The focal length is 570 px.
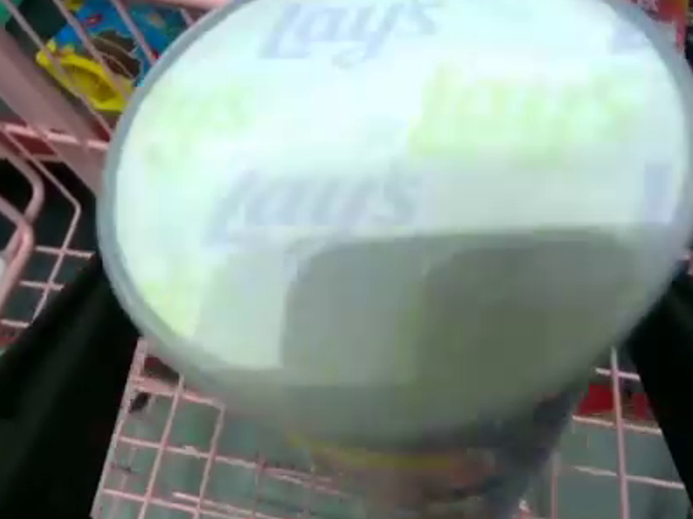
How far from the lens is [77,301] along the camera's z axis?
98 millimetres

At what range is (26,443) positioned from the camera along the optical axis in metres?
0.073

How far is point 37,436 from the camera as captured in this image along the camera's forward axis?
75mm

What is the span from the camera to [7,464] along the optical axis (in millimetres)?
70

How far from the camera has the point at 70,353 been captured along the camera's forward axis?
0.088 m
